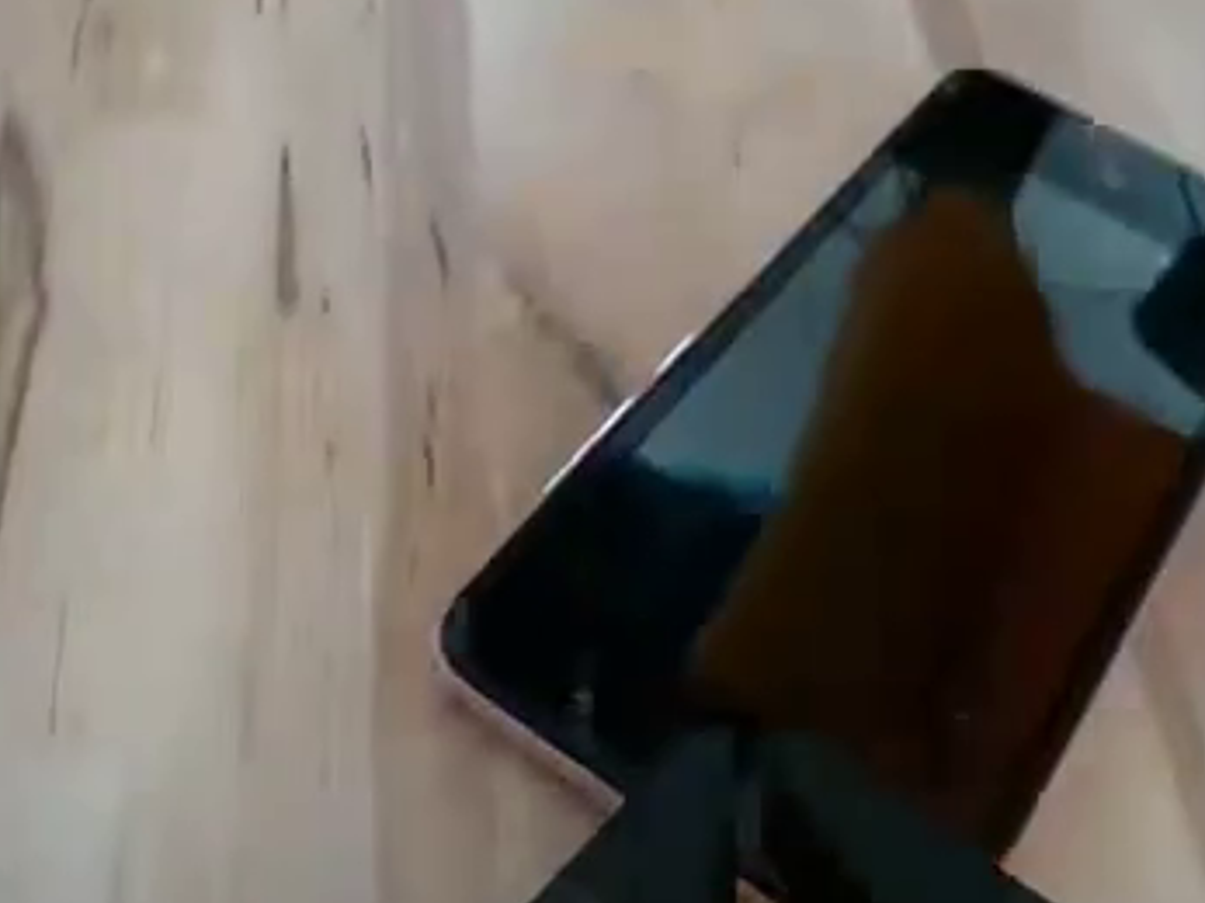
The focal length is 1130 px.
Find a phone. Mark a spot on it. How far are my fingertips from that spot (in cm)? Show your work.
Where the fingertips would meet: pixel (763, 792), depth ~ 11.0 cm
Phone: pixel (838, 550), depth ~ 14.1 cm
Ahead = object depth - fingertip depth = 14.1 - 11.0 = 3.1 cm
Right of the fingertips ~ 1.2 cm
Down from the fingertips ~ -2.5 cm
Distance = sqrt(ahead**2 + right**2 + down**2) = sqrt(3.1**2 + 1.2**2 + (-2.5)**2) = 4.2 cm
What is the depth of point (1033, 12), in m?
0.21
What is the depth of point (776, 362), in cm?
15.5
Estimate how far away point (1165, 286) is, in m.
0.17
